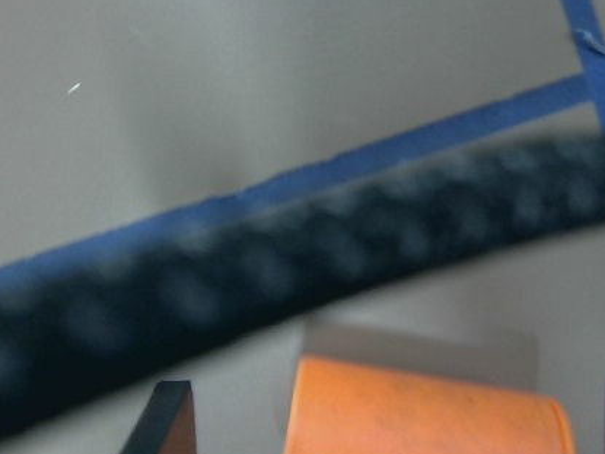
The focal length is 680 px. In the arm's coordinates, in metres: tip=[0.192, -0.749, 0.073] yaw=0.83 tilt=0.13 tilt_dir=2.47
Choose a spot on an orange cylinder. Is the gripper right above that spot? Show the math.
Orange cylinder: pixel (426, 434)
Spot straight below the gripper: (382, 324)
Gap right in the image ≈ 0.010 m
Gap up in the image ≈ -0.021 m
Image right, in the arm's axes = (cos(yaw), sin(yaw)) = (cos(0.83), sin(0.83)) = (0.675, 0.738)
Image up, in the arm's axes = (-sin(yaw), cos(yaw)) = (-0.738, 0.675)
Move = gap right * image right + gap up * image up = 0.010 * (0.675, 0.738) + (-0.021) * (-0.738, 0.675) = (0.022, -0.007) m
Goal = tip + move = (0.192, -0.749) + (0.022, -0.007) = (0.214, -0.756) m
Distance to move = sqrt(0.022^2 + (-0.007)^2) = 0.023 m
Lined up (within 0.02 m)? 0.023 >= 0.02, so no
